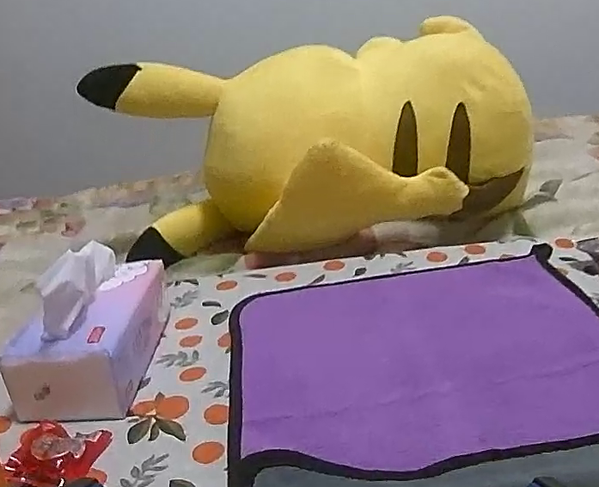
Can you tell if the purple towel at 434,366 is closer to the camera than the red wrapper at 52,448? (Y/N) N.
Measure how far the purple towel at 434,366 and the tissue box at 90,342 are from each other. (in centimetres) 23.9
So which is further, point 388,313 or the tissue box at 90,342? point 388,313
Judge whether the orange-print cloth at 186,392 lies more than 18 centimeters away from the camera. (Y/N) Y.
